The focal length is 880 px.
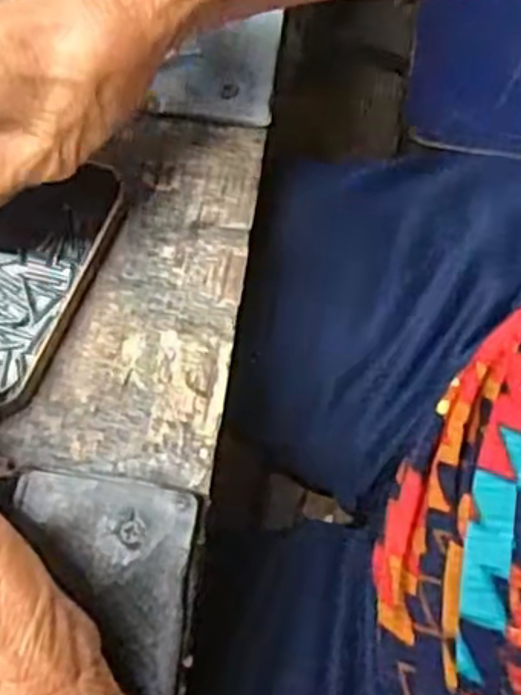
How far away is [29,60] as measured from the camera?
243 mm

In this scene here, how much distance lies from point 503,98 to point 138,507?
2.710 feet

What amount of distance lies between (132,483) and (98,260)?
83 millimetres

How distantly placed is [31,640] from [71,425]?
9.6 centimetres

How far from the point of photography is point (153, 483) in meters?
0.289

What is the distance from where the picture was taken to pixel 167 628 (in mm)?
266

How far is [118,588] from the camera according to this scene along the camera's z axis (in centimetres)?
27.0

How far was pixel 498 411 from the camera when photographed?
1.029ft

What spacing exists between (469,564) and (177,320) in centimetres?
12.5

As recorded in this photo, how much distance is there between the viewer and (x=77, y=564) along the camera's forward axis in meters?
0.271

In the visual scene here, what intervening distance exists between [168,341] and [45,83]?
101mm

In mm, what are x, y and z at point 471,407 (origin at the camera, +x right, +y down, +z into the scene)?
(79, 21, 343)

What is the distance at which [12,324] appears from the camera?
0.304 meters

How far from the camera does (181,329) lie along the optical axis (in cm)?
30.9

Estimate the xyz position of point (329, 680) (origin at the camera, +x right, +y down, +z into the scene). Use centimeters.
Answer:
(2.7, 13.3, 38.3)

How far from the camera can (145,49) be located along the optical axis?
0.829ft

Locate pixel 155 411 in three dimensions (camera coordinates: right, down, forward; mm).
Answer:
(-36, 20, 299)
